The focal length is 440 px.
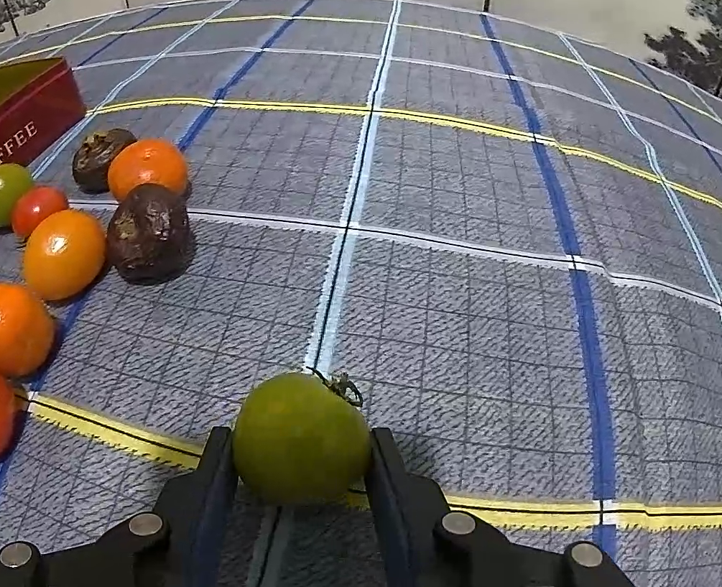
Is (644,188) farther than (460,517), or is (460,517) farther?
(644,188)

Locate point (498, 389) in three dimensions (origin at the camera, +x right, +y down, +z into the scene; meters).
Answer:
(0.048, 0.032, 0.145)

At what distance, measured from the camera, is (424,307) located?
0.167 meters

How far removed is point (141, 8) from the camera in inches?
19.27

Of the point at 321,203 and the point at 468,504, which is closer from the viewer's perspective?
the point at 468,504

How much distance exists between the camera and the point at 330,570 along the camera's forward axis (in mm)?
106

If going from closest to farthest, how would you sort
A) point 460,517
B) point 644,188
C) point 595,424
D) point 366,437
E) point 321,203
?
1. point 460,517
2. point 366,437
3. point 595,424
4. point 321,203
5. point 644,188

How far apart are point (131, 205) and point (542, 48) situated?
1.449 ft

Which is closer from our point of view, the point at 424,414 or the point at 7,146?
the point at 424,414

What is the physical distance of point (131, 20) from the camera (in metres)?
0.448

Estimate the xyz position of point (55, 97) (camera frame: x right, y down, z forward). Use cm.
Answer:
(-20.5, -14.4, 23.1)

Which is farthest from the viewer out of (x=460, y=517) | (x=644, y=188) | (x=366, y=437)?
(x=644, y=188)

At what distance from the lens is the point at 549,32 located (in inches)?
17.62

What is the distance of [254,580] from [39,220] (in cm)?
17.7

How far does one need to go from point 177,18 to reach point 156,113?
0.935 ft

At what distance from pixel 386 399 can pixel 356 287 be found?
4.7 centimetres

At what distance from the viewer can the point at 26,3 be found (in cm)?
87.8

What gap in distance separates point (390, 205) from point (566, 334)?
0.097 m

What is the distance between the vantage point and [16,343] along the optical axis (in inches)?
4.58

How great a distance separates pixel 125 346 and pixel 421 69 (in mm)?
290

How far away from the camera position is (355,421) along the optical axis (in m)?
0.104

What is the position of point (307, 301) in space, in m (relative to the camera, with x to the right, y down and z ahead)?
(-0.020, 0.003, 0.165)

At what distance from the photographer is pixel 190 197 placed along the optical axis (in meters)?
0.202
